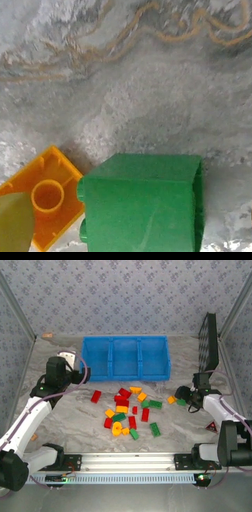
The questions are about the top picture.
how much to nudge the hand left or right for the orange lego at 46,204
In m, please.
left: 0.041

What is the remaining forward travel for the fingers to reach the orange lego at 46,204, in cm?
2.8

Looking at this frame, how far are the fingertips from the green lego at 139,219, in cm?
1.1

